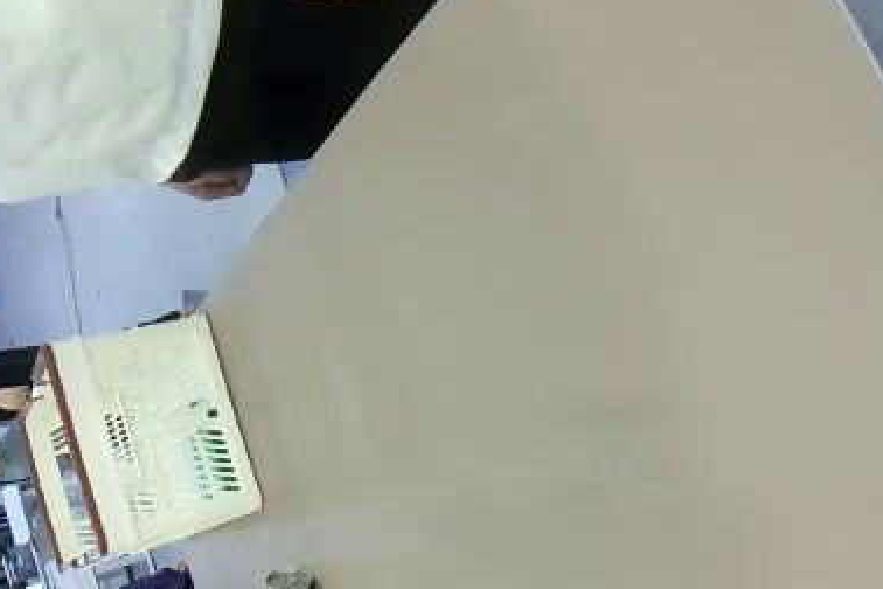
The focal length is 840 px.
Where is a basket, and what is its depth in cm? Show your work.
Pixel: (138, 459)
Endpoints: (101, 336), (164, 542)
Size in pixels = sqrt((164 - 101)**2 + (542 - 336)**2) = 215 px
Real size ~ 25.4 cm
Distance from the camera = focal length * real size / size in pixels = 840 * 25.4 / 215 = 99.2 cm
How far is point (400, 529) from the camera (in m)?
0.752
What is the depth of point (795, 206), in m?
0.363
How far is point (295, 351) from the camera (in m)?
0.847
